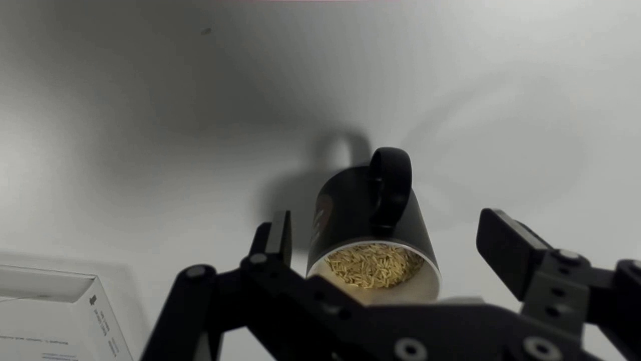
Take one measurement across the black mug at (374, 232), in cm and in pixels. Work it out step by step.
Real size ≈ 8.0 cm
Edge pixels: (310, 250), (423, 220)
Size in the image = √((423 − 310)² + (250 − 220)²) = 117 px
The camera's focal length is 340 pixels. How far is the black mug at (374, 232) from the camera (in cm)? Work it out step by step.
Depth = focal length × real size / size in the image = 340 × 8.0 / 117 = 23.2 cm
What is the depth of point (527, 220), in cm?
29.3
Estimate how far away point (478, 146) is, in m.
0.260
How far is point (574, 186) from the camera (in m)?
0.271
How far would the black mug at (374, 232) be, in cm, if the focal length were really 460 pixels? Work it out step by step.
Depth = focal length × real size / size in the image = 460 × 8.0 / 117 = 31.5 cm
